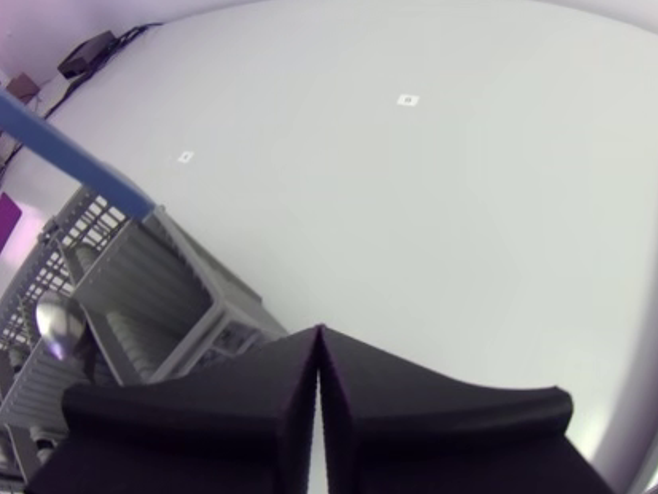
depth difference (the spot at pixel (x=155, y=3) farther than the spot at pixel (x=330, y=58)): 278 mm
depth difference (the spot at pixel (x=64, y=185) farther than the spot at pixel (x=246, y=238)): 167 mm
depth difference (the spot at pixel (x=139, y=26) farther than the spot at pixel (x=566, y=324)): 549 mm
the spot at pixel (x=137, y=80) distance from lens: 540 mm
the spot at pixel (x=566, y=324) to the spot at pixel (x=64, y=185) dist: 625 mm
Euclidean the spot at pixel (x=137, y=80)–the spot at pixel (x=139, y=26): 368 mm
